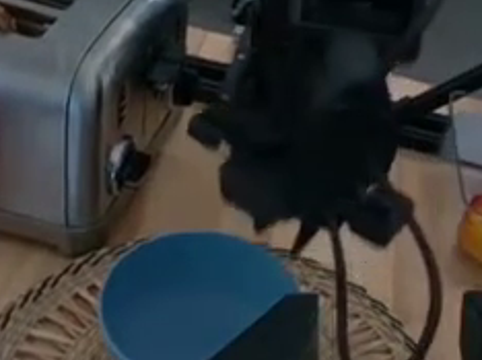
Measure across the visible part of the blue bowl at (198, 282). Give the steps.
Physical span ~ 13.6 cm
Edge pixels: (111, 351), (249, 243)
Span in the image = sqrt((249 - 111)**2 + (351 - 243)**2) = 175 px
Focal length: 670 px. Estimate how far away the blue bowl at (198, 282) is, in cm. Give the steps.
Distance from the camera = focal length * physical span / span in the image = 670 * 13.6 / 175 = 52.1 cm
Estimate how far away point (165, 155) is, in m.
0.734
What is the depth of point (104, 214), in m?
0.596
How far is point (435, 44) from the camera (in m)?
3.238
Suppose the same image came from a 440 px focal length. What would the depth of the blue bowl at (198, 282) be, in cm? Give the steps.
Distance from the camera = focal length * physical span / span in the image = 440 * 13.6 / 175 = 34.2 cm
